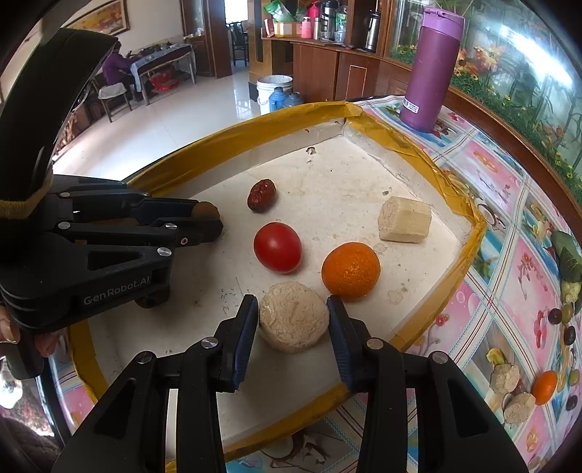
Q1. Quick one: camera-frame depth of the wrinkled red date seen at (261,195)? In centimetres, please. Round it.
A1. 17

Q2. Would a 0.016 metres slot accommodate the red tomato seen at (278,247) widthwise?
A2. No.

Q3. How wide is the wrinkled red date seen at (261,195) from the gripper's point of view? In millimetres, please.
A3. 28

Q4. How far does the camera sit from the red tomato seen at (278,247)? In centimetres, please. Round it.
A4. 13

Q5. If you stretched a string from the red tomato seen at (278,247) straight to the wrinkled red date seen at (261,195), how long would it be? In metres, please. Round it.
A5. 0.05

